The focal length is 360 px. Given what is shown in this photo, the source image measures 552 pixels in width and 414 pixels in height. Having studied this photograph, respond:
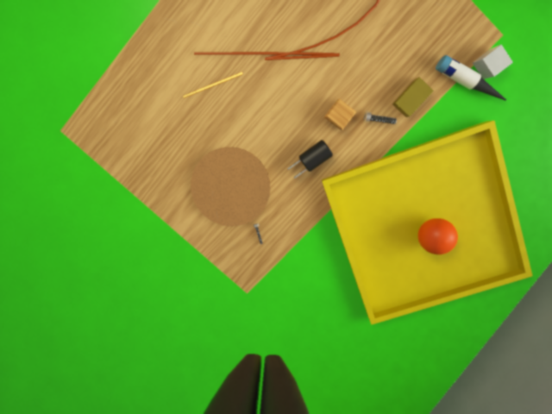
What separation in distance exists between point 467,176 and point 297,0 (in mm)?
281

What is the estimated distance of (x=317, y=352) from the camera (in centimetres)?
48.5

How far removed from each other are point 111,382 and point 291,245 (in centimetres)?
32.6

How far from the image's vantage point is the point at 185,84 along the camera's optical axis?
0.421 m

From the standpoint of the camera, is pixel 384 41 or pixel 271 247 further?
pixel 271 247

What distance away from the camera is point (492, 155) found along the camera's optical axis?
16.39 inches

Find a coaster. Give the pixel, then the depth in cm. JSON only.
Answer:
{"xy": [230, 186], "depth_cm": 44.0}

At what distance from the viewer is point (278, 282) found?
46.7 centimetres

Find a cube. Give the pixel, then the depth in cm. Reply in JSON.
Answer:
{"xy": [340, 114], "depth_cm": 39.7}

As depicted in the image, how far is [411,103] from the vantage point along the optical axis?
0.400 metres

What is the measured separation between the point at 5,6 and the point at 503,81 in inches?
22.59

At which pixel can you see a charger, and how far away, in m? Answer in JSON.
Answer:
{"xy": [314, 156], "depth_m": 0.408}

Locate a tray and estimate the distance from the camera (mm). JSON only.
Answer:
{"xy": [420, 194], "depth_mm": 432}

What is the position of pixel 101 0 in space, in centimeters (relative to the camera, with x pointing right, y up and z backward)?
(-19.8, 23.4, -40.7)

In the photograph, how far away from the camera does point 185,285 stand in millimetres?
474

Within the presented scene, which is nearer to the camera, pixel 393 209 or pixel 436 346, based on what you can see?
pixel 393 209

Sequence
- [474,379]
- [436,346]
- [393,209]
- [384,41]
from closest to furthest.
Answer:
1. [384,41]
2. [393,209]
3. [436,346]
4. [474,379]

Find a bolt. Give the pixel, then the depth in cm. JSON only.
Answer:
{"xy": [258, 232], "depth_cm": 44.9}

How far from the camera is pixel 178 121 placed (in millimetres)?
430

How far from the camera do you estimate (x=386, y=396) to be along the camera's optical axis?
494mm

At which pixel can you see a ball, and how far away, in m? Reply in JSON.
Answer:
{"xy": [437, 236], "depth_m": 0.400}

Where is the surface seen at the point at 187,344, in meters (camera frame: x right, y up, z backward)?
(-0.121, -0.188, -0.491)

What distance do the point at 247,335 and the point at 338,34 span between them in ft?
1.279
